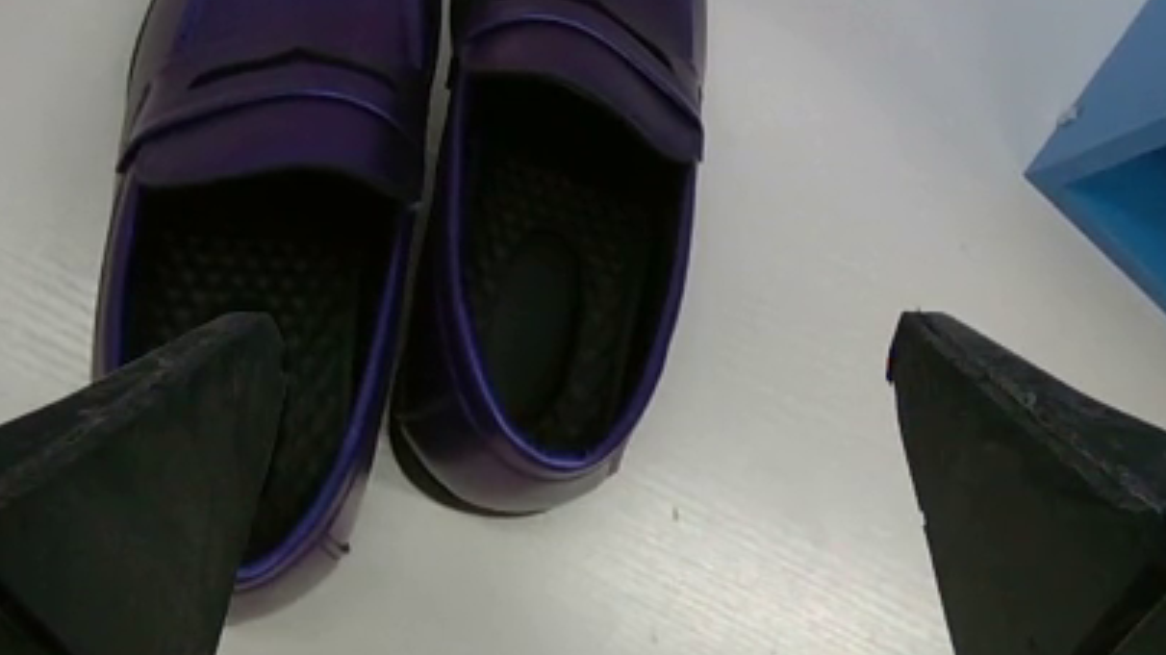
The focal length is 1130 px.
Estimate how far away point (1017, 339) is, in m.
0.474
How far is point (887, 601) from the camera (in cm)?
43.0
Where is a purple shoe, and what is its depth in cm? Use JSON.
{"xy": [284, 59], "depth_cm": 33.5}
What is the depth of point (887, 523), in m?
0.438
